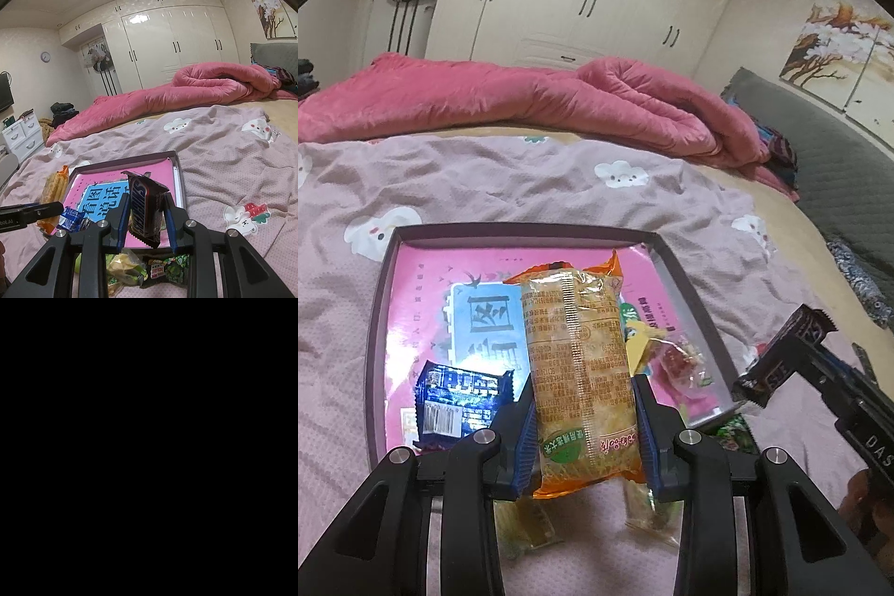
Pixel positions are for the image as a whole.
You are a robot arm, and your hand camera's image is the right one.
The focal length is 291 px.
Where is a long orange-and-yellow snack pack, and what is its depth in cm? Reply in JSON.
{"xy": [580, 360], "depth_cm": 10.1}
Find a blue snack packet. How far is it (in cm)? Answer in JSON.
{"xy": [462, 398], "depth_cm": 16.8}
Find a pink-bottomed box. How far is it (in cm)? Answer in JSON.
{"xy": [522, 231], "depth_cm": 29.0}
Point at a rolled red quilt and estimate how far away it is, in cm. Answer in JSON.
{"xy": [512, 96], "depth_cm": 50.0}
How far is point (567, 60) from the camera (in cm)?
173.6
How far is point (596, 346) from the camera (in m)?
0.105
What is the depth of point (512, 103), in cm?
51.0
